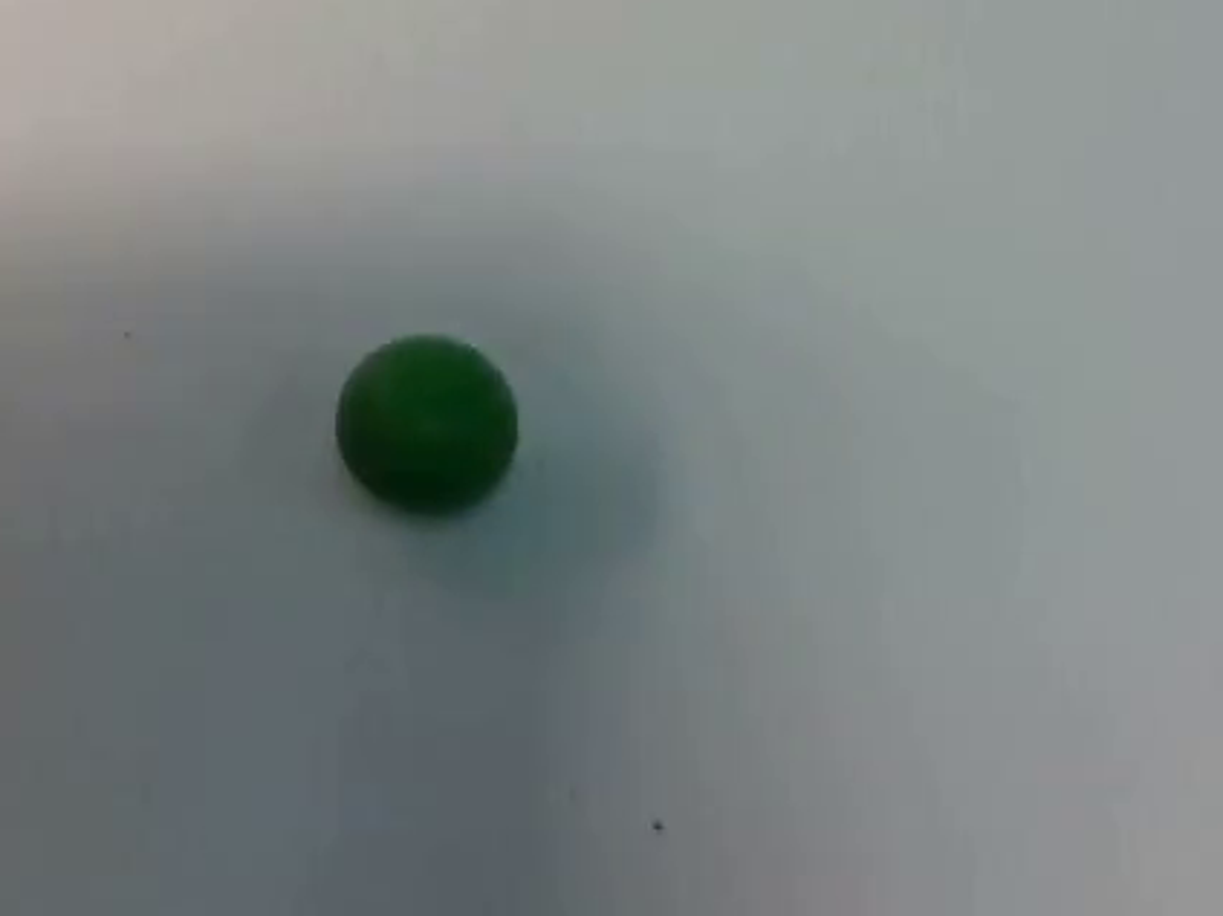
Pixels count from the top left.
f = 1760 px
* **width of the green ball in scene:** 4.3 centimeters.
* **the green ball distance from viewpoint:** 40.5 centimeters.
